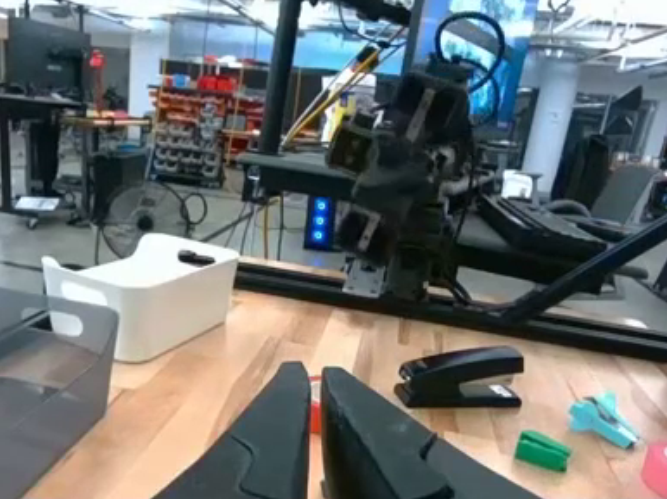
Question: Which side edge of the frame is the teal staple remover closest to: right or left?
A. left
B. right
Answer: B

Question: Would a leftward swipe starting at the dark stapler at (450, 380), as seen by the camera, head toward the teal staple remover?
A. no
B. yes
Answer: A

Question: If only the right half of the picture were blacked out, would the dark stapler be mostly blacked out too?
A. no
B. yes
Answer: B

